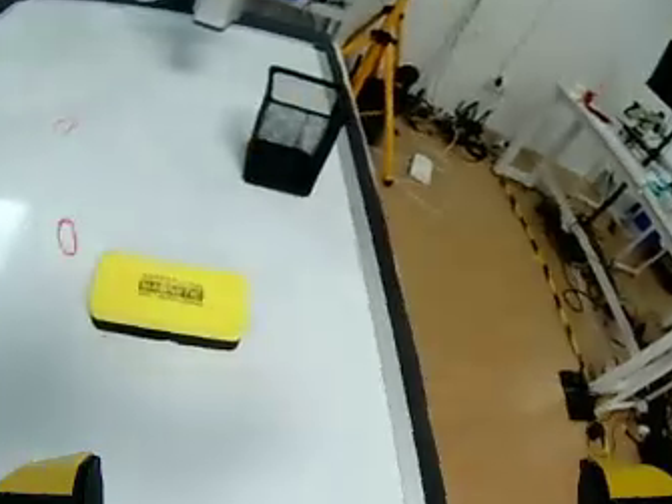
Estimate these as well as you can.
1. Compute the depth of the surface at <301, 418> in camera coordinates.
27.5 centimetres.
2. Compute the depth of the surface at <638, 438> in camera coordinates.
156.0 centimetres.
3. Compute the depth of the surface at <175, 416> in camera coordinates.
24.1 centimetres.
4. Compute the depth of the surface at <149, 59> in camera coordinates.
49.3 centimetres.
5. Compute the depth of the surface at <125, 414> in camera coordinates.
22.7 centimetres.
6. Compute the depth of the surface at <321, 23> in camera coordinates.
191.4 centimetres.
